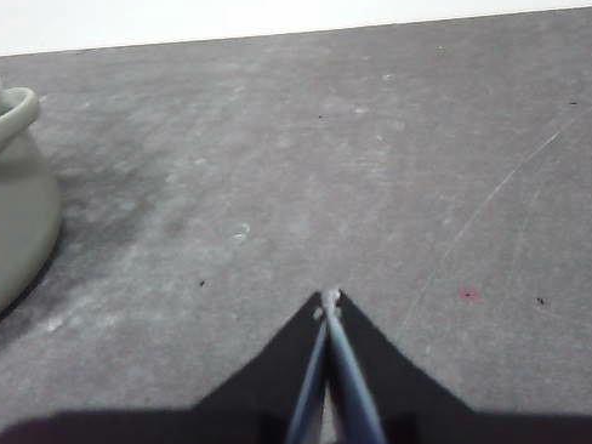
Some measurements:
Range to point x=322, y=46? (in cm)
69.3 cm
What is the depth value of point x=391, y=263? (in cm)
32.6 cm
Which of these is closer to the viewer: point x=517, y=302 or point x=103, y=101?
Point x=517, y=302
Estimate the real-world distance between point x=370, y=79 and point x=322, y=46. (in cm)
14.7 cm
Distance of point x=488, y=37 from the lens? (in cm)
62.0 cm
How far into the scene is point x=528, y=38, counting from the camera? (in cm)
59.5 cm
